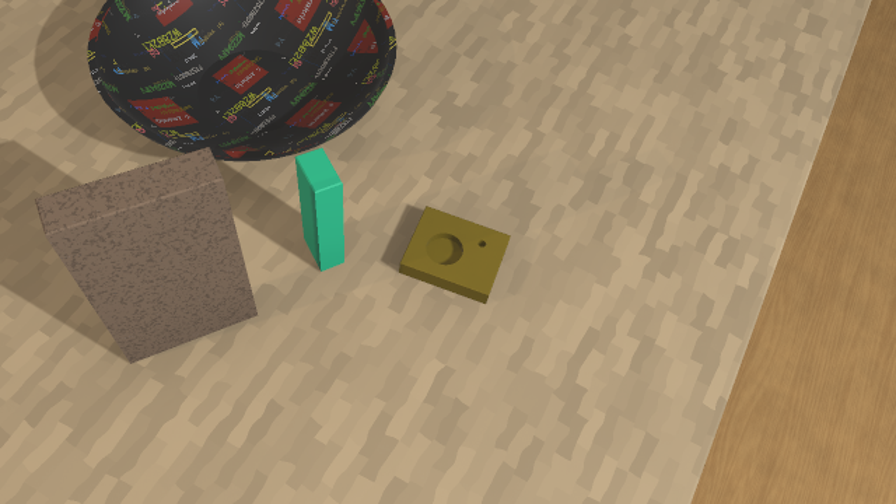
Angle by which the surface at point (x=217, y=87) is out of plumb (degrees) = 90
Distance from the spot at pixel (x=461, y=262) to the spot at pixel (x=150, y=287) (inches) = 7.5
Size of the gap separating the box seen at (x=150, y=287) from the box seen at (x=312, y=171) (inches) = 1.9
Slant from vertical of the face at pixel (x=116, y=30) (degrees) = 36
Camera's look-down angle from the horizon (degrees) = 58
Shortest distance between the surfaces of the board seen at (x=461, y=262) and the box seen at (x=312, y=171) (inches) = 1.4
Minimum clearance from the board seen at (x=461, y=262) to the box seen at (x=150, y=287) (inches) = 3.7
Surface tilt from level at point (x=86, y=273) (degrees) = 90
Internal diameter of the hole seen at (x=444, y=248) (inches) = 1.0
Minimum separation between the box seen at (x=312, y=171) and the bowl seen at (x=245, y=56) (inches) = 1.3
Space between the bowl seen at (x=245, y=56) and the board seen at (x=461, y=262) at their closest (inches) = 2.9
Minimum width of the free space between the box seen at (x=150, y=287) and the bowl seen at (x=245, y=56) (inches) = 2.5
